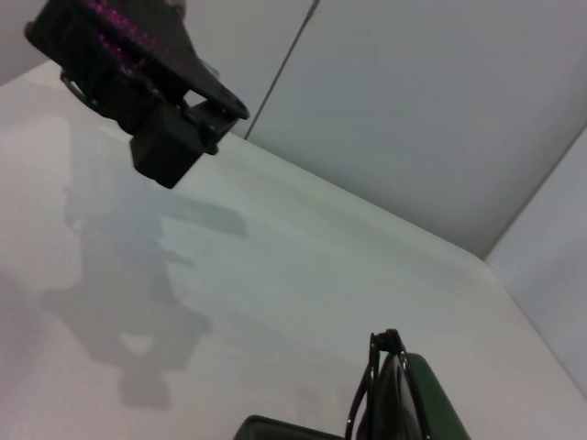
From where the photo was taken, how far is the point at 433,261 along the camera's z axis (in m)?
0.723

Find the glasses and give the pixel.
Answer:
[375, 386]

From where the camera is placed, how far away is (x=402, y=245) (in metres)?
0.712

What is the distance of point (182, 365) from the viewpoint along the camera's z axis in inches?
12.88

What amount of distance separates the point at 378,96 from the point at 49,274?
0.470 m

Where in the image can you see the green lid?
(438, 409)

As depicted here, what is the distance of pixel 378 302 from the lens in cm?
53.4

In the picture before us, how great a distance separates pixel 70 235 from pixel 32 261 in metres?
0.043

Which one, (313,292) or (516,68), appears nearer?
(313,292)

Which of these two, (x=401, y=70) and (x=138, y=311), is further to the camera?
(x=401, y=70)

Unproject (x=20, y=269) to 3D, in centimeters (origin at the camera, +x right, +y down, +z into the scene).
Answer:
(-16.0, 2.8, 32.2)

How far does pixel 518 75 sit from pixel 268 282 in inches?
17.34

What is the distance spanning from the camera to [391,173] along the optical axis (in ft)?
2.443

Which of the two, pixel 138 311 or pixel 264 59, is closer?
pixel 138 311

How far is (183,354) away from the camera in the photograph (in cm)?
33.5

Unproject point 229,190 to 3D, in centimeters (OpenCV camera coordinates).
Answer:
(-7.2, -3.2, 57.1)

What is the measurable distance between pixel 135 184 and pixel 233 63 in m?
0.239

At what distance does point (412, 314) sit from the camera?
55.0 cm

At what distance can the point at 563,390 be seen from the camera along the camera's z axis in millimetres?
574
